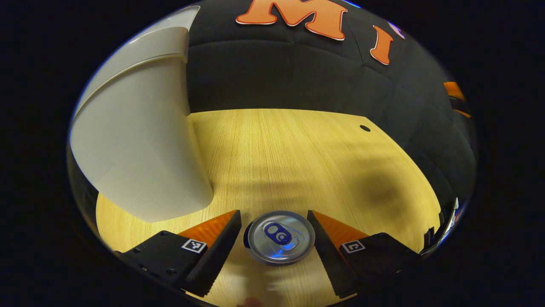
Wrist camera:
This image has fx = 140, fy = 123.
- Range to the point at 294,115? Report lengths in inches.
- 20.5 in.
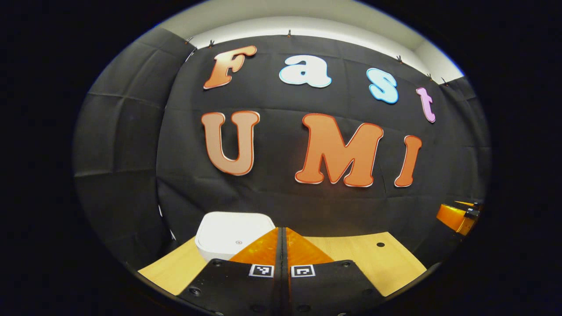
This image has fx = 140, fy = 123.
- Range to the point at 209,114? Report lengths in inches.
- 23.1 in.
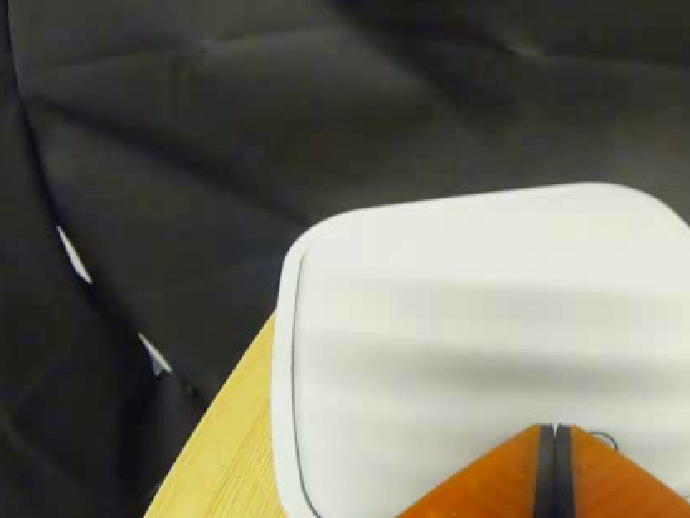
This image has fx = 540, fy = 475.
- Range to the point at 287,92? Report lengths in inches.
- 21.3 in.
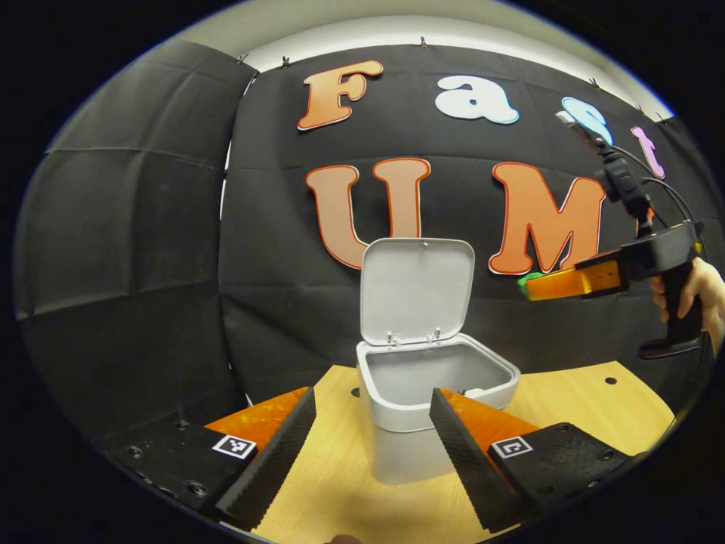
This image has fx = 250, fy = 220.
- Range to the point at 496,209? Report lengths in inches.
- 20.4 in.
